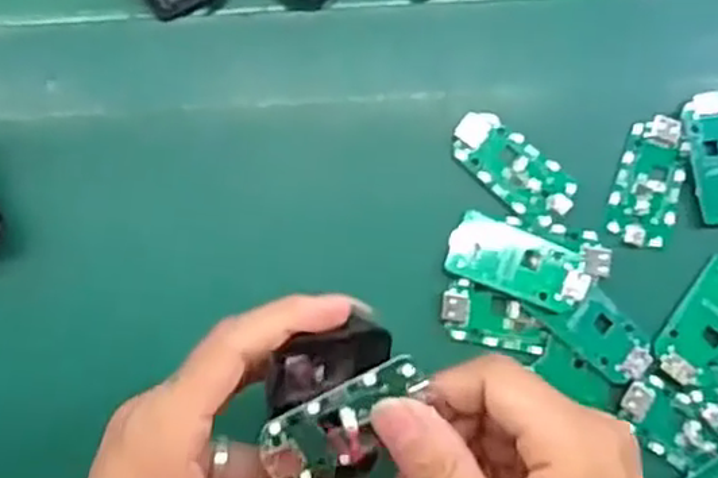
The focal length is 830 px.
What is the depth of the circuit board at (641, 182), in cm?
40.4
